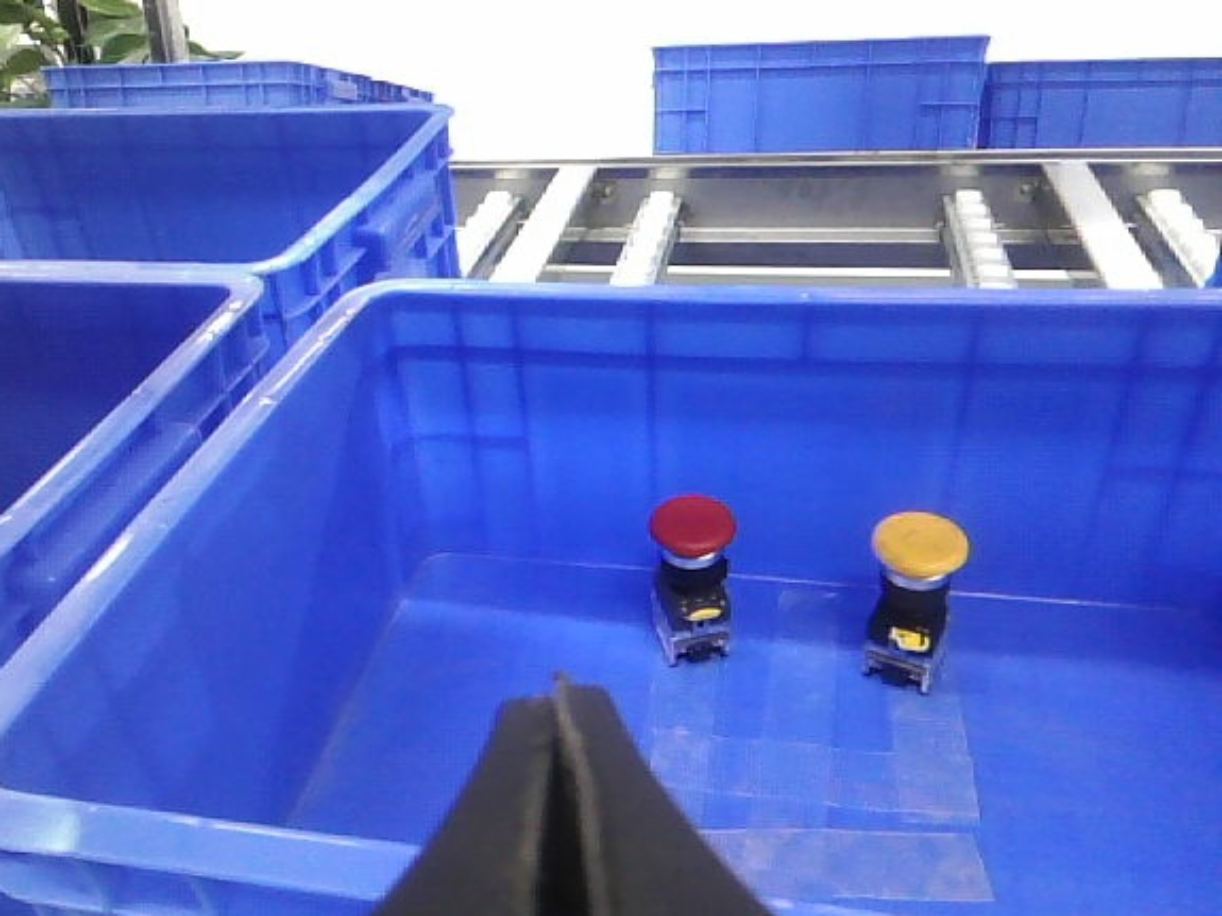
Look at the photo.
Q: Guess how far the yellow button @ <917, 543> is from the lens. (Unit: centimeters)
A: I'd estimate 44.1 centimeters.
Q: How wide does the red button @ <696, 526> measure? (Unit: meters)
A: Close to 0.038 meters.
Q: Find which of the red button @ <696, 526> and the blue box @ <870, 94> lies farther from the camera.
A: I'd go with the blue box.
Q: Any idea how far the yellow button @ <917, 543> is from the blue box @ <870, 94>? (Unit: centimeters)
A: Around 111.9 centimeters, point to point.
